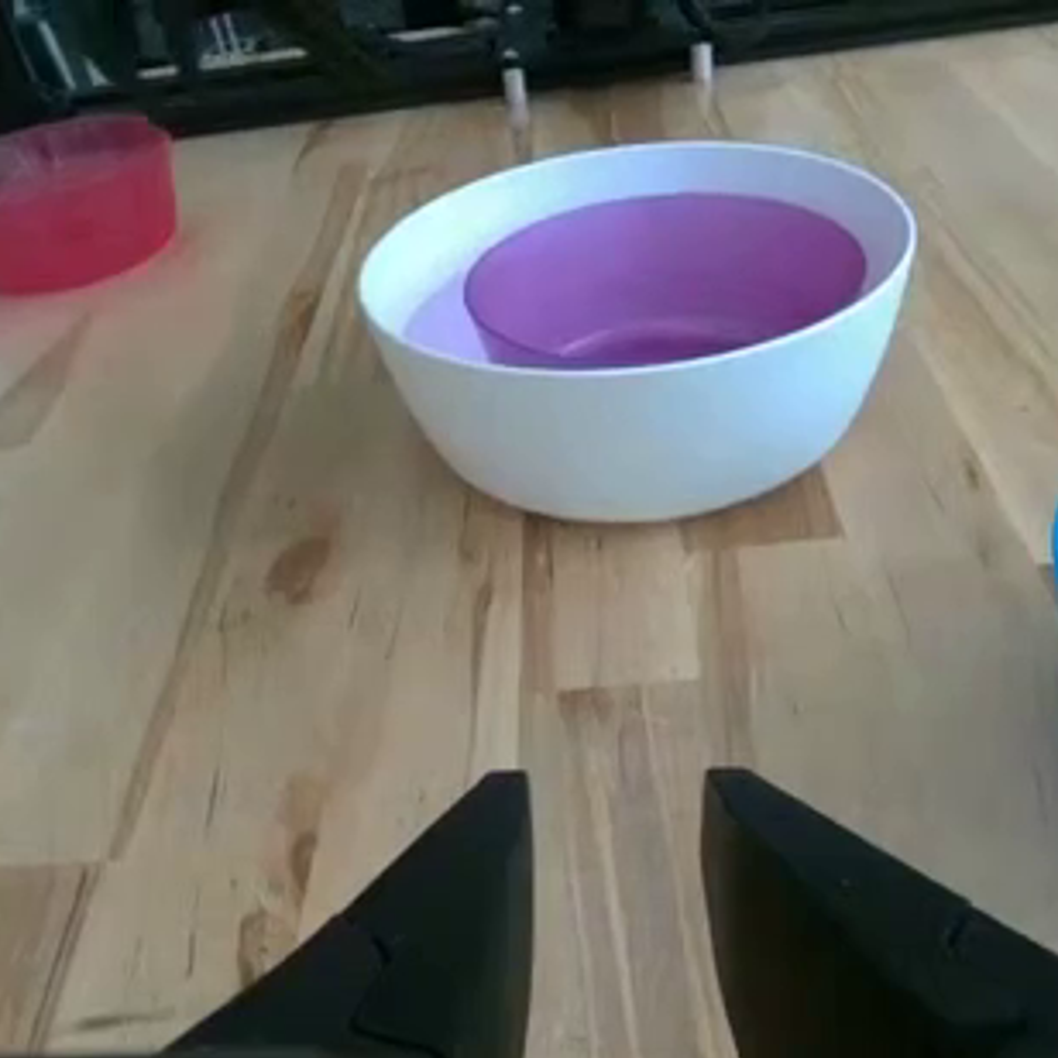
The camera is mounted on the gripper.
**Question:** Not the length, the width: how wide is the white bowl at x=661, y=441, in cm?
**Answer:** 13.7 cm

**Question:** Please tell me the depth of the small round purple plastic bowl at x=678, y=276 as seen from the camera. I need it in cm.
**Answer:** 39.2 cm

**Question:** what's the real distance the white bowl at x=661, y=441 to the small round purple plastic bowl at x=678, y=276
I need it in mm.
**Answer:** 124 mm

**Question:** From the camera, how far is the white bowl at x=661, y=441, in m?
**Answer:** 0.295 m

